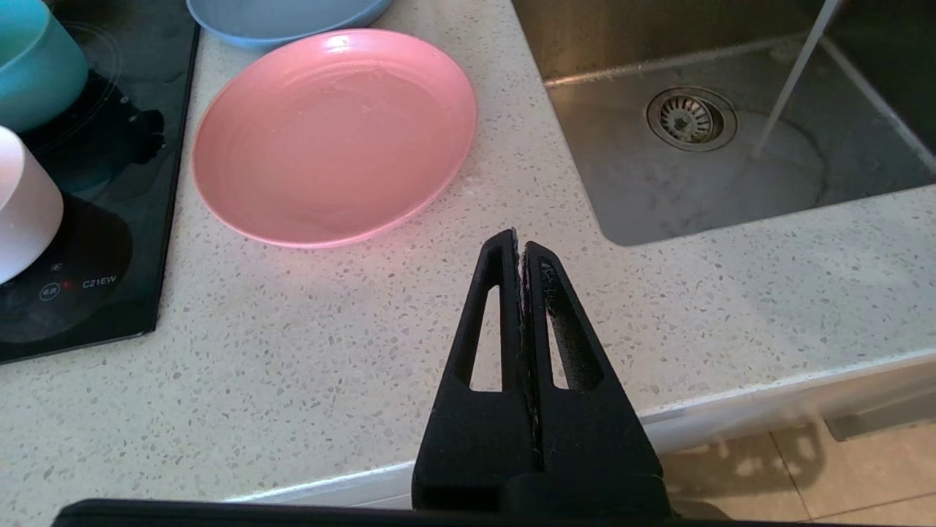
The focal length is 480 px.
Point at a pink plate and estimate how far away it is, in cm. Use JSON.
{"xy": [336, 132], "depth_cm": 36.4}
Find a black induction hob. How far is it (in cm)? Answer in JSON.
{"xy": [79, 302], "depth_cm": 30.6}
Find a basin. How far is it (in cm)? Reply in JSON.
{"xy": [664, 70], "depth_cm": 66.9}
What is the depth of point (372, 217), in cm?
31.7
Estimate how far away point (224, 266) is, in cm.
31.1
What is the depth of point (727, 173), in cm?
57.4
